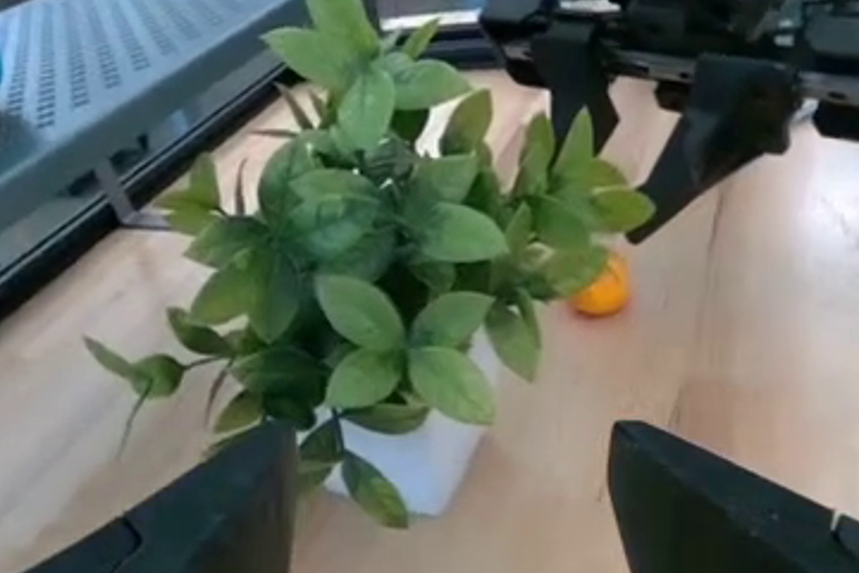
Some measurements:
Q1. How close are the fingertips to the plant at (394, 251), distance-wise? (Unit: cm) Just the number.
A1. 10.5

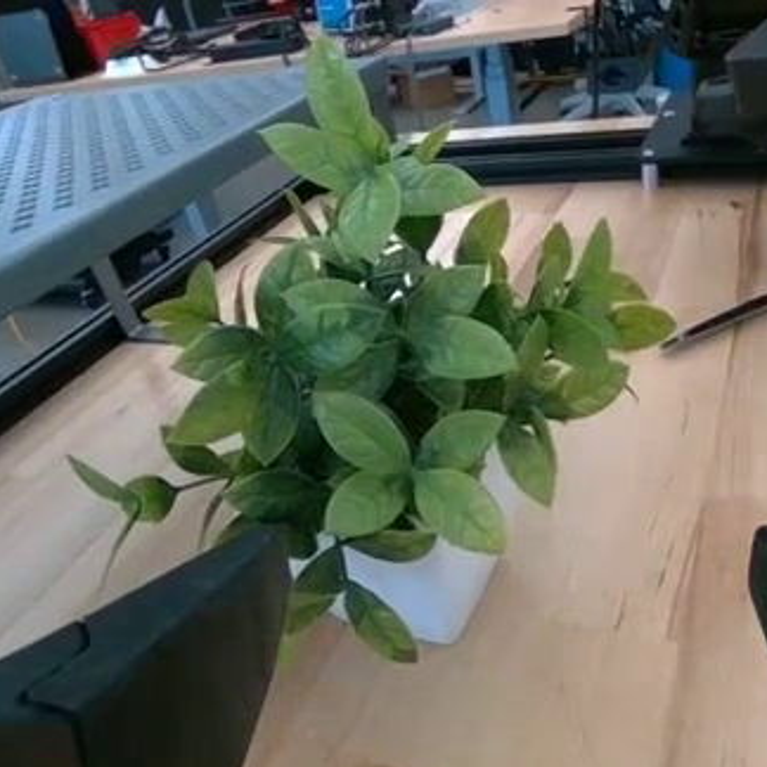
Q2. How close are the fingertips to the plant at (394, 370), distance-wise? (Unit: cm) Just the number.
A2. 8.5

